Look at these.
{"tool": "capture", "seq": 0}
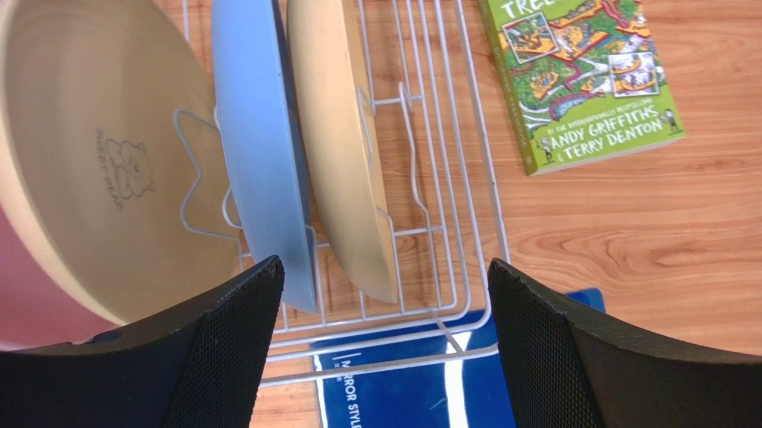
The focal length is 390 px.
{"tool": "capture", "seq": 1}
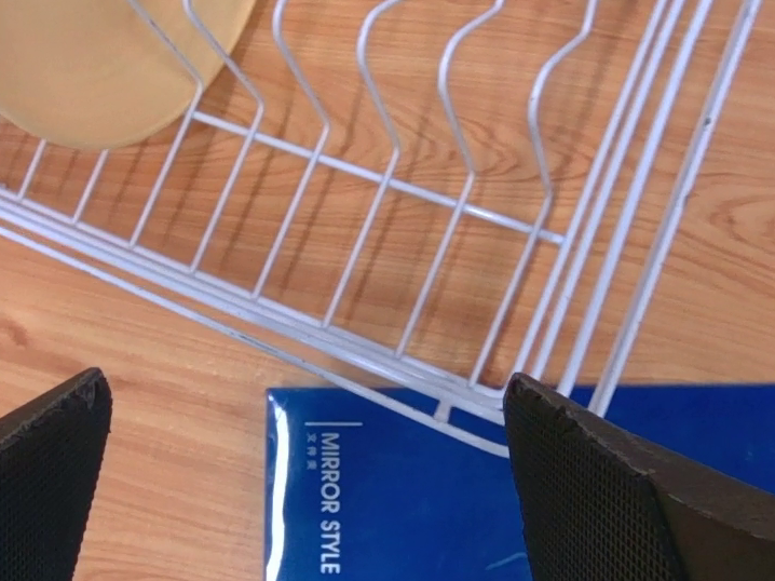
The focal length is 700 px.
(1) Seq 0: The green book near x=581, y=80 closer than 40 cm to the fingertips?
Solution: yes
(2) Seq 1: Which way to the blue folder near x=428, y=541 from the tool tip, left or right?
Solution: right
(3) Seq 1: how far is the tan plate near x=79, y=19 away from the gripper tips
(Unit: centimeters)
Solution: 17.7
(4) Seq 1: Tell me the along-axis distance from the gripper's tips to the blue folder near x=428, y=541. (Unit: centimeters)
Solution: 1.9
